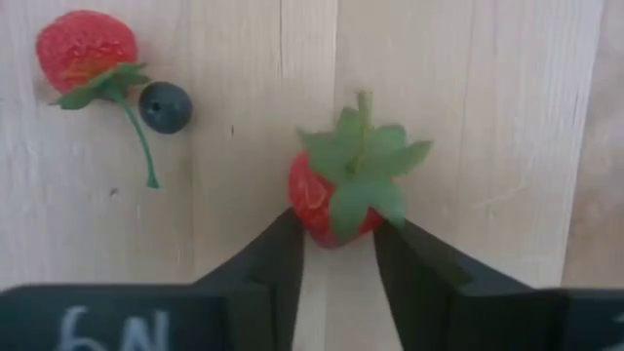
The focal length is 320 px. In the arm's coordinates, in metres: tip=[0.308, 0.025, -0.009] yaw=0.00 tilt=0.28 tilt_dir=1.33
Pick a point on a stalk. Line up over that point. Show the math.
Stalk: pixel (365, 109)
Going straight down, the gripper lands at: (341, 227)
Gap right in the picture ≈ 0.008 m
Gap up in the picture ≈ 0.040 m
Picture right, in the arm's axes = (cos(yaw), sin(yaw)) = (cos(0.00), sin(0.00)) = (1.000, 0.000)
Picture up, in the arm's axes = (-sin(yaw), cos(yaw)) = (0.000, 1.000)
Move = gap right · picture right + gap up · picture up = 0.008 · (1.000, 0.000) + 0.040 · (0.000, 1.000) = (0.008, 0.040) m
Goal = tip + move = (0.308, 0.025) + (0.008, 0.040) = (0.316, 0.065) m
Distance to move = √(0.008² + 0.040²) = 0.041 m
Already lined up (within 0.02 m)? 0.041 ≥ 0.02, so no
